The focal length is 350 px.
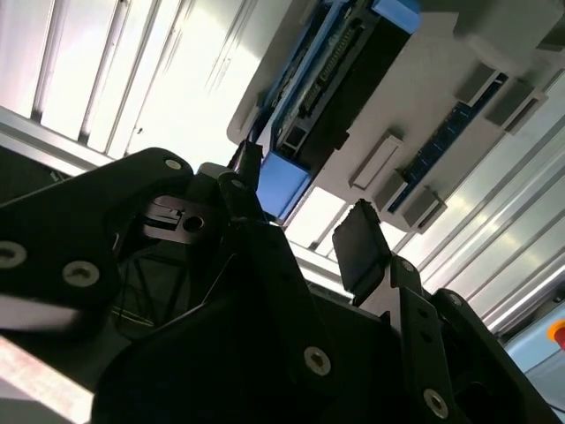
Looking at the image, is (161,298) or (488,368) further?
(161,298)

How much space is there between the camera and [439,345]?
83mm

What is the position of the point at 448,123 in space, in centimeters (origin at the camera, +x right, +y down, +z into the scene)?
(13.8, -7.2, 28.8)

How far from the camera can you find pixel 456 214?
1.150 ft

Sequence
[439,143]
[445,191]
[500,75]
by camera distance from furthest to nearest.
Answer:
[445,191], [439,143], [500,75]

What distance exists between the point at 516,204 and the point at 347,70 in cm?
30.1

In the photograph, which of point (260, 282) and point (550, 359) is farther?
point (550, 359)

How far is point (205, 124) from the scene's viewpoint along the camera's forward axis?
302mm

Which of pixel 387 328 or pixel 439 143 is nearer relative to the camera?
pixel 387 328

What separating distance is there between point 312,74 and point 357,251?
0.246 feet

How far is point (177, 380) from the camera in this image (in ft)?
0.192

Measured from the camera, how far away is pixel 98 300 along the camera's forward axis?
0.058 metres

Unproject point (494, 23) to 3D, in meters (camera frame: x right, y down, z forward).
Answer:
(0.083, -0.072, 0.134)

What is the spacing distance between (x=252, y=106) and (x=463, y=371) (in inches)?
9.67

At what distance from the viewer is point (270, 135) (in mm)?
164

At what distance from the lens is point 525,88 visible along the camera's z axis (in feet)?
0.873

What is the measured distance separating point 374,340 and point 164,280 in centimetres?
141.7

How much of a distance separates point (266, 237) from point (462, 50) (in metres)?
0.261

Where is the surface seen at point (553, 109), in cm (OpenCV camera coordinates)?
(23.5, -8.7, 29.9)

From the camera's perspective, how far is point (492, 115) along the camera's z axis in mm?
286

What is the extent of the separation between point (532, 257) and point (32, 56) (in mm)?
512

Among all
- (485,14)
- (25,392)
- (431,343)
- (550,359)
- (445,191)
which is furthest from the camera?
(550,359)

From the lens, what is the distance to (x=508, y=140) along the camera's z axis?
0.312m
